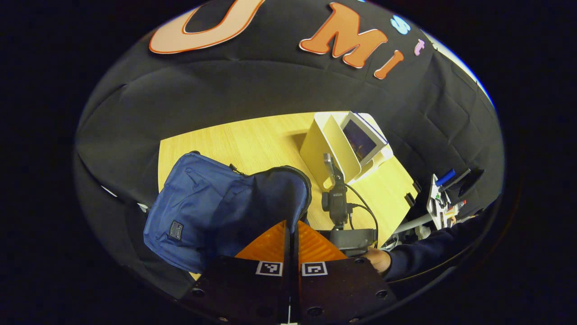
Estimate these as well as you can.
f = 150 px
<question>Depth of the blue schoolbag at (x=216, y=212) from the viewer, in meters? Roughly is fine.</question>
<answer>roughly 0.28 meters</answer>
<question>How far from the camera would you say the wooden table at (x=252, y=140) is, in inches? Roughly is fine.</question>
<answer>roughly 22 inches</answer>
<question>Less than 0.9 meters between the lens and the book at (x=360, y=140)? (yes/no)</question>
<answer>yes</answer>
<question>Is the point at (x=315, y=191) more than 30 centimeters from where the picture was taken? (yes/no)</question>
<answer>yes</answer>
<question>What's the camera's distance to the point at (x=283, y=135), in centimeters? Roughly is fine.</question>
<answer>roughly 61 centimeters</answer>
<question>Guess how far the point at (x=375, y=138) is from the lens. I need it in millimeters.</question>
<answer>roughly 363 millimeters</answer>
